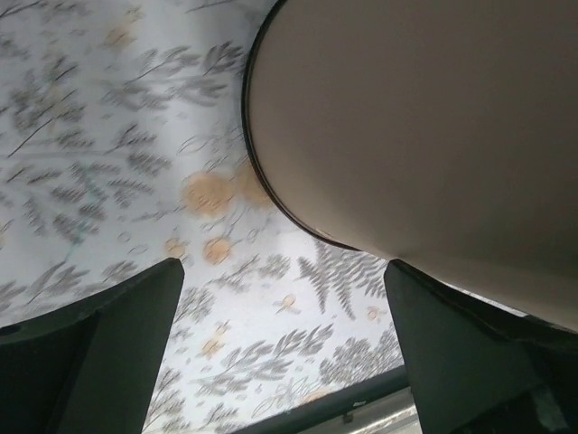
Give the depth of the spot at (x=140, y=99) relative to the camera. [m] 0.205 metres.
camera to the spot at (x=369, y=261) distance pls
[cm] 27.4 centimetres.
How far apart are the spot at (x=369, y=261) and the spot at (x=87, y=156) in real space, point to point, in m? 0.205 metres.
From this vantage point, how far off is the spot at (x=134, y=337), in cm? 10.3 centimetres.
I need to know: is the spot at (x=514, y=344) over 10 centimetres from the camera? No.
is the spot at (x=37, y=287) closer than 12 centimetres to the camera No.
